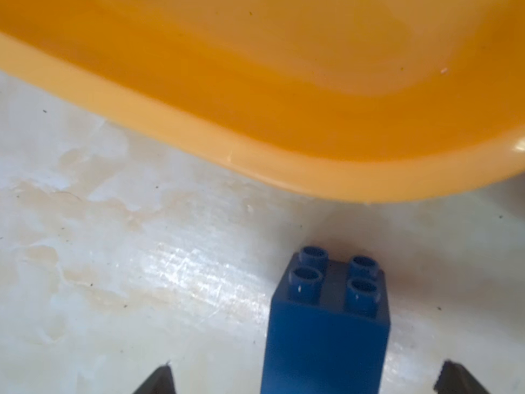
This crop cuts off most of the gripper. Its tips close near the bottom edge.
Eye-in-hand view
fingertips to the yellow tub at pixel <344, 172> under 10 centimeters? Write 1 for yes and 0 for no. 1
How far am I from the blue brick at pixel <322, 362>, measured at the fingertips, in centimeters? 0.7
